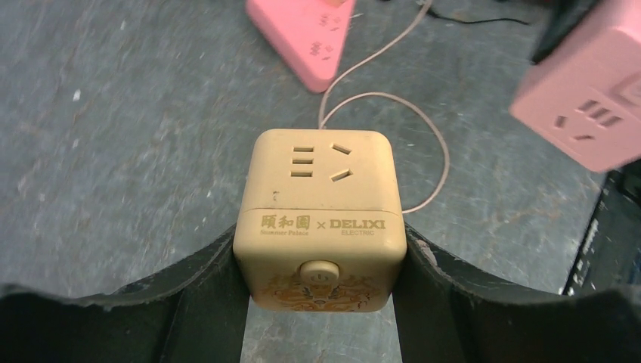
1. How far does the camera sit from the surface at <295, 149>? Answer in mm. Tell me briefly.
About 122 mm from the camera.
2. Distance of the surface at <469, 330> from camera < 30 mm? (yes/no)
No
3. Does the gap between the lens and the surface at <249, 203> exceed 200 mm? (yes/no)
No
4. Give me the depth of the surface at <28, 136>. Answer in mm. Tell me briefly.
Estimated at 325 mm.
5. Check whether the surface at <251, 69> lies at a greater depth than the surface at <305, 325>. (yes/no)
Yes
6. what depth is the surface at <397, 84> at
Answer in mm. Tell me briefly.
It's roughly 399 mm from the lens.
